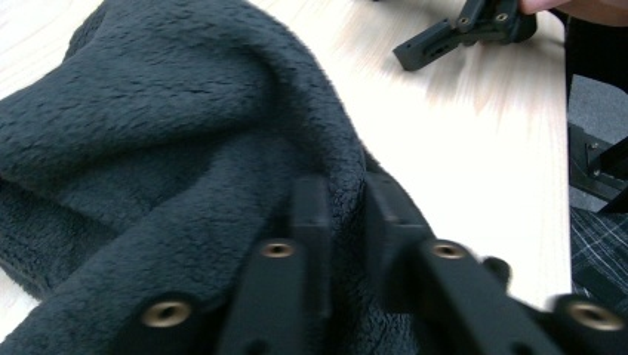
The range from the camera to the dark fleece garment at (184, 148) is 106 millimeters.
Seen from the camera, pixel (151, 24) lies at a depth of 100 millimeters.
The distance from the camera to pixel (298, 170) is 105 millimeters.
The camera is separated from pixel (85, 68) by 96 millimeters.
